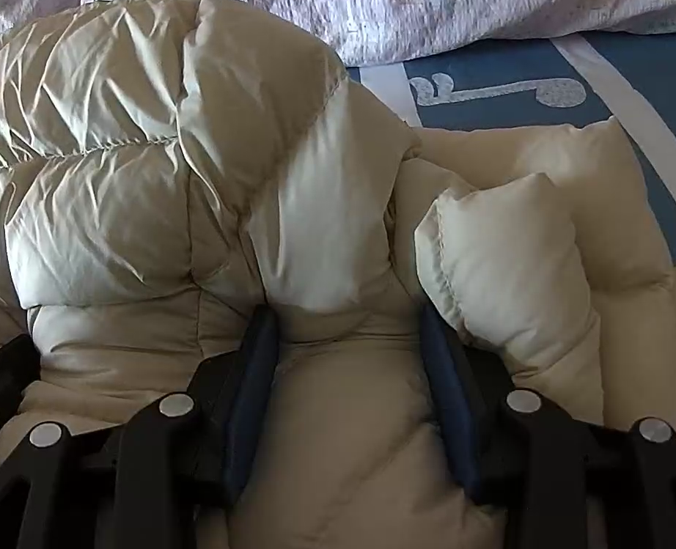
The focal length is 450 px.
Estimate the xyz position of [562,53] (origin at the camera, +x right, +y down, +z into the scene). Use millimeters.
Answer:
(142, -134, 235)

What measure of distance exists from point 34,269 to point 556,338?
0.132 m

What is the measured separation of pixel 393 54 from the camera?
0.249 meters

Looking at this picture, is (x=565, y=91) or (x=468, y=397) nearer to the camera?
(x=468, y=397)

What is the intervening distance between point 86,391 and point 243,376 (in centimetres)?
5.3

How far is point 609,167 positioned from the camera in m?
0.095

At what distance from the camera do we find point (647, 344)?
3.27 inches

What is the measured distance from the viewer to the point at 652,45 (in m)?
0.225

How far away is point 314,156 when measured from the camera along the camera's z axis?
102 mm

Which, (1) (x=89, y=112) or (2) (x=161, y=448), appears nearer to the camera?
(2) (x=161, y=448)

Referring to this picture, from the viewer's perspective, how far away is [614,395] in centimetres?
8.2

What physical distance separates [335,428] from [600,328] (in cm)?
6.3

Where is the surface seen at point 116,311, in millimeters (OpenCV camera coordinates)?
(-58, 11, 110)

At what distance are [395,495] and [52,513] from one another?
0.060 m

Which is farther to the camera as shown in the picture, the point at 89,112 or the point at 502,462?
the point at 89,112

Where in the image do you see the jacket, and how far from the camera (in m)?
(95,185), 0.103 m

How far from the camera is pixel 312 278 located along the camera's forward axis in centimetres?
10.8

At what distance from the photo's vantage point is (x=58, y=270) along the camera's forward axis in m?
0.106
